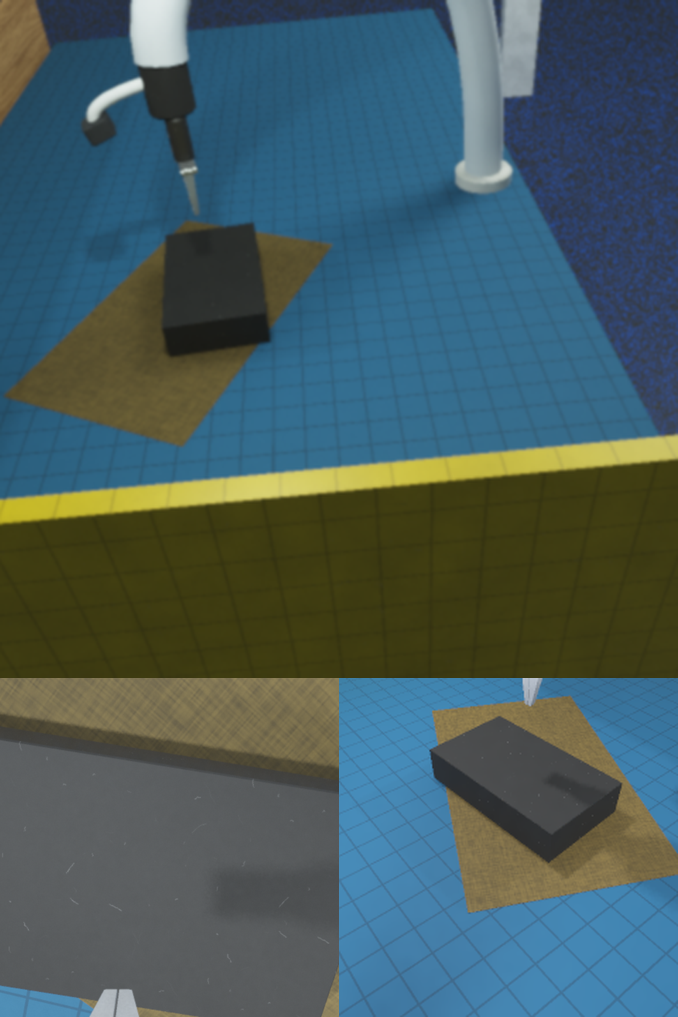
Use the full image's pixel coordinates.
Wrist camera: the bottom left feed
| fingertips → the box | 8cm |
